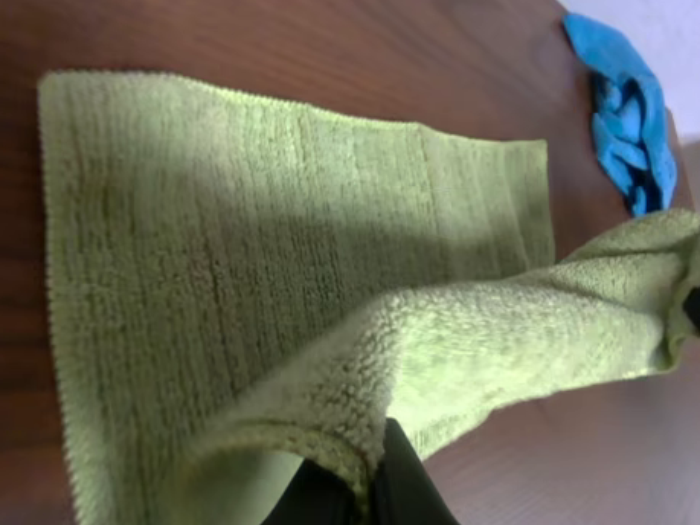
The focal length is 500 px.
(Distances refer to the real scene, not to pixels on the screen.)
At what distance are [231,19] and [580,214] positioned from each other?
336mm

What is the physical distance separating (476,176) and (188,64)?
0.183 metres

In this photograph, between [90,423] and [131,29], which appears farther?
[131,29]

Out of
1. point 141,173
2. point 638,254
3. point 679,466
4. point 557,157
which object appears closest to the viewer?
point 141,173

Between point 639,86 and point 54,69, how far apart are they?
51.7cm

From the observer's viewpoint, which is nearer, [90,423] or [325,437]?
[325,437]

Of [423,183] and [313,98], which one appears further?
[423,183]

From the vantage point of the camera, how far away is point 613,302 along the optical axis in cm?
23.0

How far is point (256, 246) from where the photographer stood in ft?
0.596

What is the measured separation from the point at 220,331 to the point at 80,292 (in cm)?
4.4

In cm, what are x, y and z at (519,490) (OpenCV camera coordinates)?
(9.5, 12.7, 27.3)

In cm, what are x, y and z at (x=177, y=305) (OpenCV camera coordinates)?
(-5.4, 1.4, 15.6)

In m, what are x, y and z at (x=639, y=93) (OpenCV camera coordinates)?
(0.288, -0.167, 0.485)

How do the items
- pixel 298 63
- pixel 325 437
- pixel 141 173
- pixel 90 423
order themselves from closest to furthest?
pixel 325 437 < pixel 90 423 < pixel 141 173 < pixel 298 63

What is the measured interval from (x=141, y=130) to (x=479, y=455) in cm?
21.6

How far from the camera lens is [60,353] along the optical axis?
0.429ft

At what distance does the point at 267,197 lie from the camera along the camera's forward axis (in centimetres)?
18.9

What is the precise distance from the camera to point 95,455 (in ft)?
0.432

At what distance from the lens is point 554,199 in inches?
15.15

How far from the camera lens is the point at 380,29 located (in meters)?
0.264

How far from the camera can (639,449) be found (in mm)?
416

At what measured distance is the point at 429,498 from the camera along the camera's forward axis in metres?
0.063

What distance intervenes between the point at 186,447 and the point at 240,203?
0.084m
